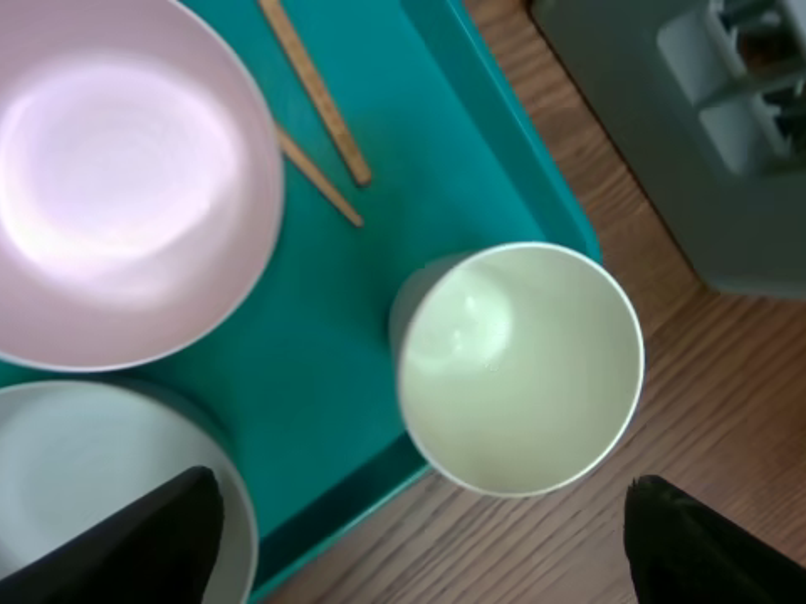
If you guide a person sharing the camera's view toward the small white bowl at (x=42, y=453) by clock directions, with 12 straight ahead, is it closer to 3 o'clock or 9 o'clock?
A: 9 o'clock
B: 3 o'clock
A: 9 o'clock
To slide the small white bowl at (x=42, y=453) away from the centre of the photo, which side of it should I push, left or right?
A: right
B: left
A: right
